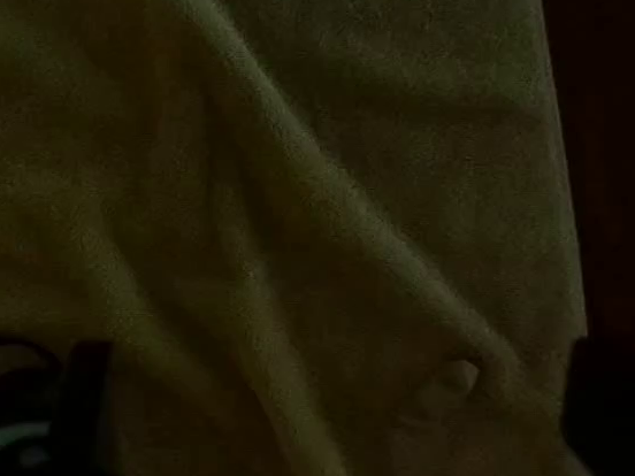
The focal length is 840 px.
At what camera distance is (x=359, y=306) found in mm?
601

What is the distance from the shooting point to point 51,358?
0.598 metres

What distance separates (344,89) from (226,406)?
0.241m

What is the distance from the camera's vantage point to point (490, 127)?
1.939ft

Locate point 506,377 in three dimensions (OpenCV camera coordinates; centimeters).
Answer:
(12.9, 9.8, 61.4)

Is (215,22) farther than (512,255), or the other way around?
(512,255)

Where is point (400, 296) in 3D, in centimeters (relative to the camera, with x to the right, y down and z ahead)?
(5.6, 4.1, 59.9)

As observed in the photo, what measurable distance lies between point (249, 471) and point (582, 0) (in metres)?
0.395

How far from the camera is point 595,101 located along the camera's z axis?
0.596 m

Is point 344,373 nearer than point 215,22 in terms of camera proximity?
No

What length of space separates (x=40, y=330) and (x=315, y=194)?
223mm

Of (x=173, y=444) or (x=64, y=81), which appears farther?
(x=173, y=444)

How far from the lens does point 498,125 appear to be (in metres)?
0.592

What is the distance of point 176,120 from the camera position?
0.574 metres

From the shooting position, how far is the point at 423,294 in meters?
0.599

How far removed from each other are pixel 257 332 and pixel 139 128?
0.165 metres

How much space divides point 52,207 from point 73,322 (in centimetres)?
8.5

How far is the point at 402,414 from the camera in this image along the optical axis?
0.614m

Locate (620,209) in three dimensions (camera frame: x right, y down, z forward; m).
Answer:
(0.200, -0.018, 0.608)

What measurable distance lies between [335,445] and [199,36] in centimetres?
30.2

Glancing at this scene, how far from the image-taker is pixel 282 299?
1.970ft
